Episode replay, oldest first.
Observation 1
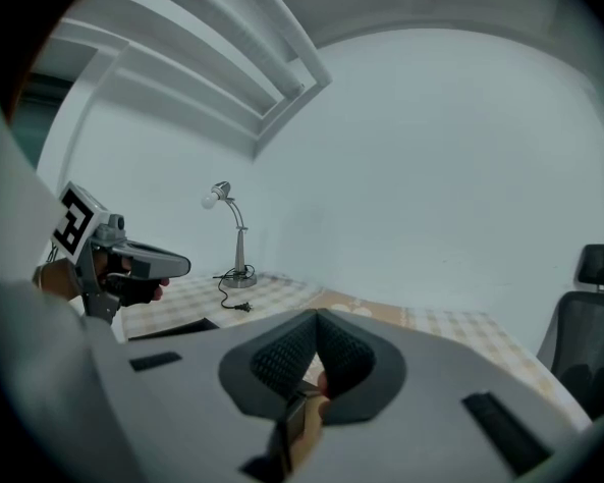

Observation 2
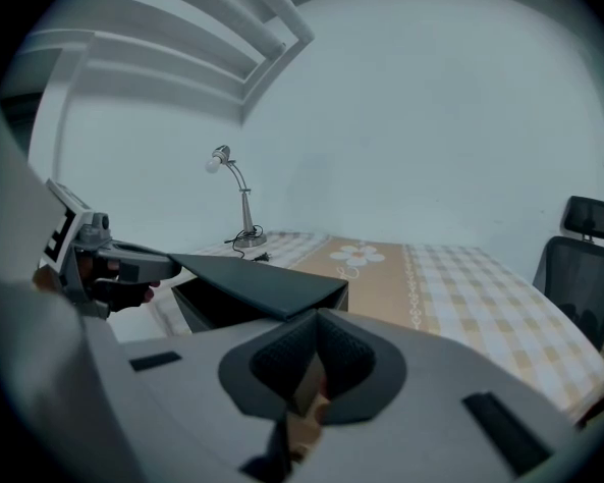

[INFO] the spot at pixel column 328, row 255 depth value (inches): 19.9
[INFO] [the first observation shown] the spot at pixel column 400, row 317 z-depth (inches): 15.6
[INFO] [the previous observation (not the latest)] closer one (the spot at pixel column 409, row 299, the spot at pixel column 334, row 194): spot at pixel column 409, row 299
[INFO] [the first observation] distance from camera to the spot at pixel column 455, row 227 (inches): 14.7
